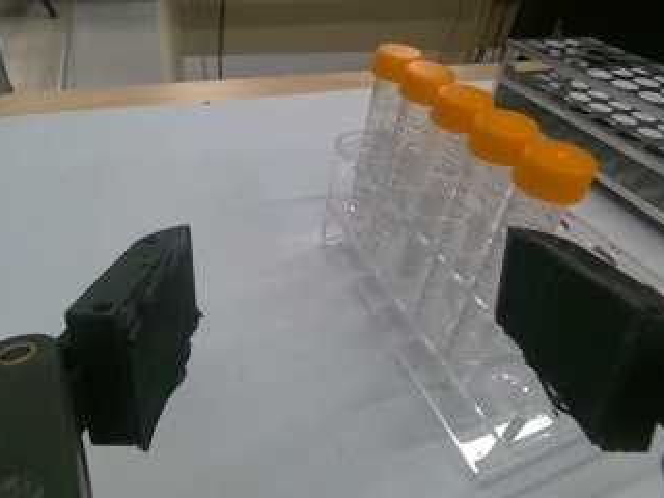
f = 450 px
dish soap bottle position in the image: not in view
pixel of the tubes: (x=472, y=208)
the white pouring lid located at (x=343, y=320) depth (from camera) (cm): white pouring lid not found
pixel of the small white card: no small white card visible
